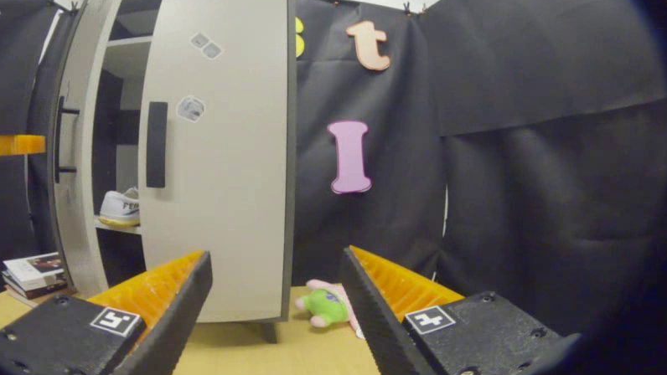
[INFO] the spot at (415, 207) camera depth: 115.4cm
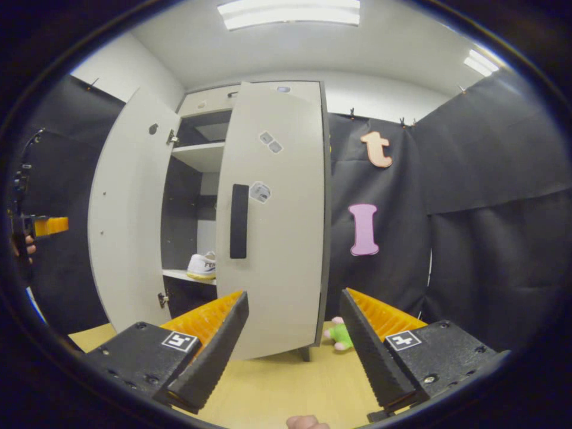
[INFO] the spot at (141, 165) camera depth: 39.8cm
